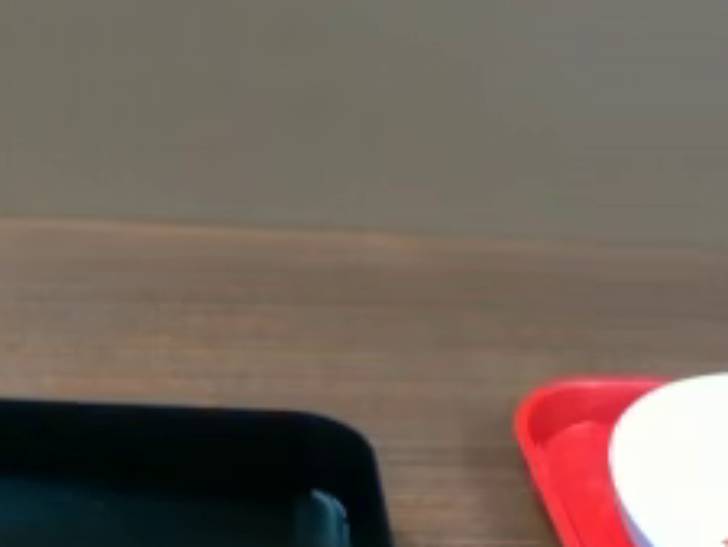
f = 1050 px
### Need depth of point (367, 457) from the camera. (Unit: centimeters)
35.1 cm

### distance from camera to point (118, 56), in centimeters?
56.5 cm

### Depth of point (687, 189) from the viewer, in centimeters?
64.6 cm

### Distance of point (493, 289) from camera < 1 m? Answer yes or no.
yes

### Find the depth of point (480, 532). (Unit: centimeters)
39.2 cm

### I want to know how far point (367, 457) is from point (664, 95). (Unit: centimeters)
34.9 cm

